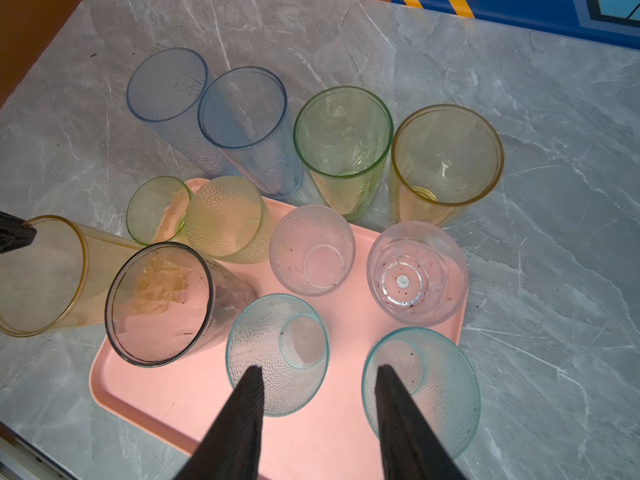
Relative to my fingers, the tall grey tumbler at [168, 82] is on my left.
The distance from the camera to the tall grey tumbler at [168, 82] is 30.9 centimeters.
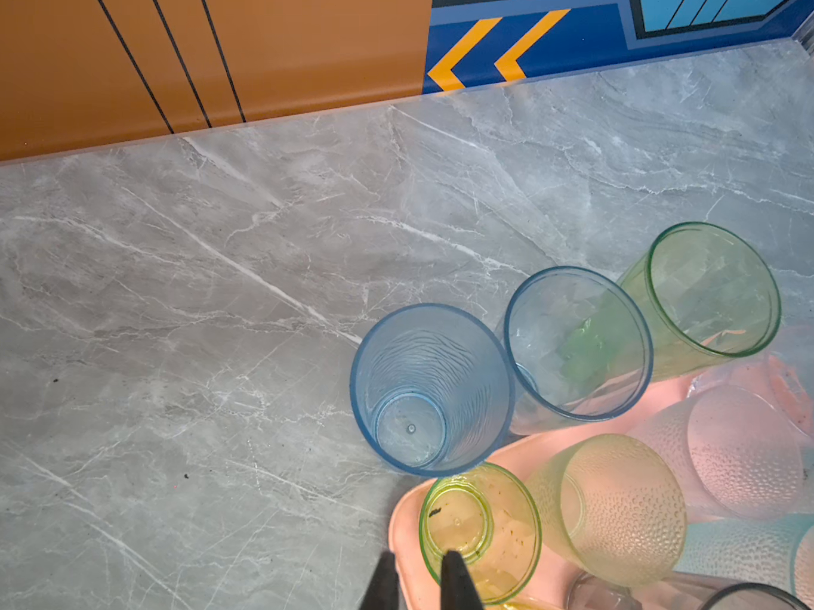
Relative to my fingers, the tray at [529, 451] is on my right.
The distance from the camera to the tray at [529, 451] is 32.8 centimeters.
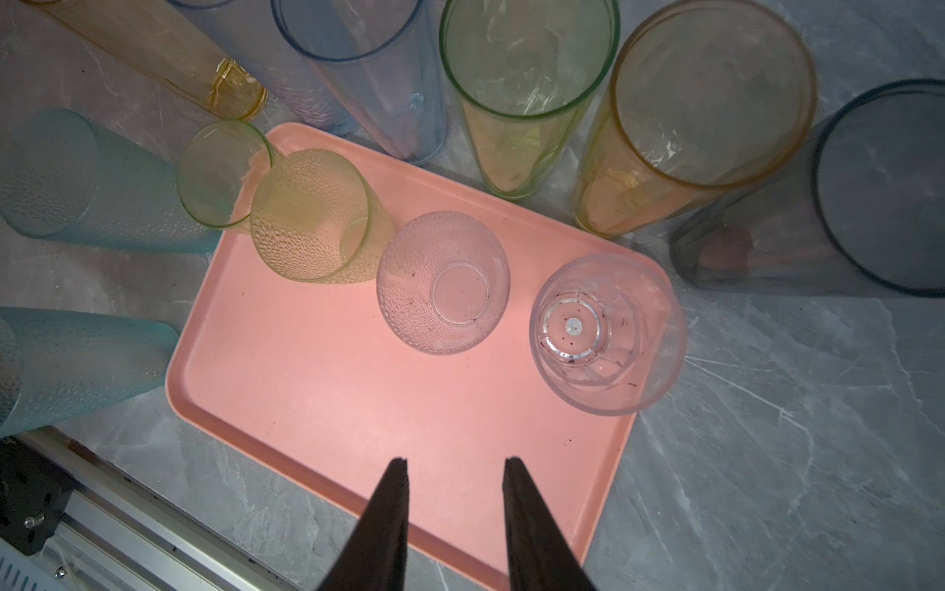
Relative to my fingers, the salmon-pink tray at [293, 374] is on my left.
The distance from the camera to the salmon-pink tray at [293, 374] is 29.7 centimeters.
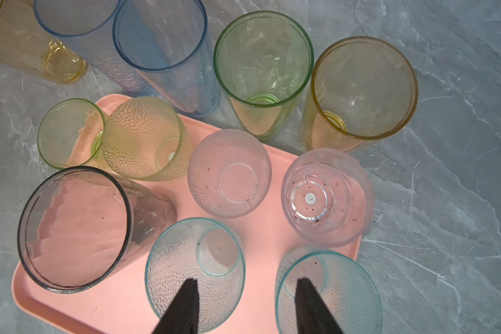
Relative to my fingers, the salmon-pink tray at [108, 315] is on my left.
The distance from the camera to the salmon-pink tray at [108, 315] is 29.6 centimeters.
